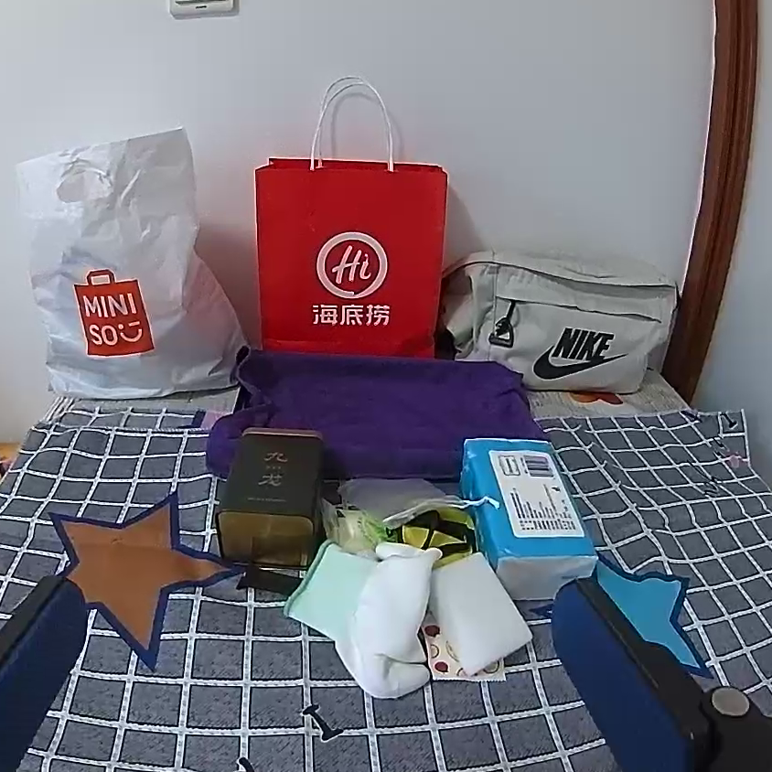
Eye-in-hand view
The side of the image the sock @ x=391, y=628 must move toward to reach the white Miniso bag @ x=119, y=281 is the left.
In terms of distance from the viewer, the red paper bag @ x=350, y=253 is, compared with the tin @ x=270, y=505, farther.
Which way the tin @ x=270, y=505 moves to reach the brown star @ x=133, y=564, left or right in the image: left.
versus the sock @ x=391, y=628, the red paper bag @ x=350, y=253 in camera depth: farther
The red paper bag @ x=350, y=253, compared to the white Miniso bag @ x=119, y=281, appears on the right side in the image.
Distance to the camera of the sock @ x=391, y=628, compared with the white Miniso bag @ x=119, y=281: closer.
